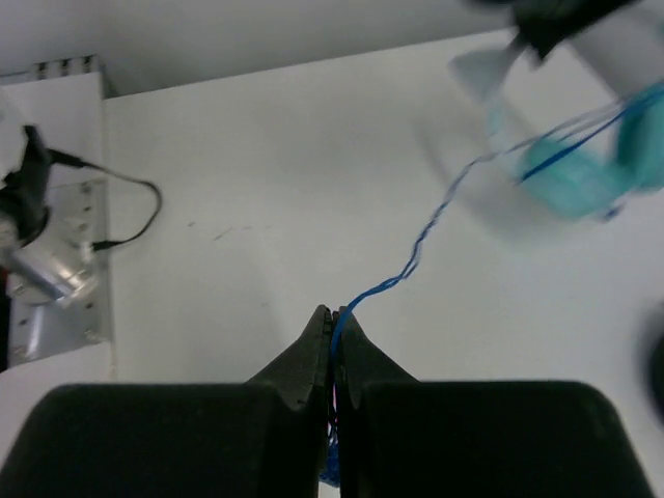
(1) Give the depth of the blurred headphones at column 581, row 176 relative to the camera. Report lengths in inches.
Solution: It's roughly 13.4 in from the lens.
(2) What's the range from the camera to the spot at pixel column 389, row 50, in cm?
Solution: I'd estimate 61.1 cm.
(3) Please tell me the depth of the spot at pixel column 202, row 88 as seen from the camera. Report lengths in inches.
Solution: The spot at pixel column 202, row 88 sits about 22.0 in away.
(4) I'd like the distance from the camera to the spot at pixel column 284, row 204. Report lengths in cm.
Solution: Estimated at 46.7 cm.
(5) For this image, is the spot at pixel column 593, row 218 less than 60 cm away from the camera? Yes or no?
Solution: yes
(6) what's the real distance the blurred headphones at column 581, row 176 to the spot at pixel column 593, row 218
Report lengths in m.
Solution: Around 0.160 m.
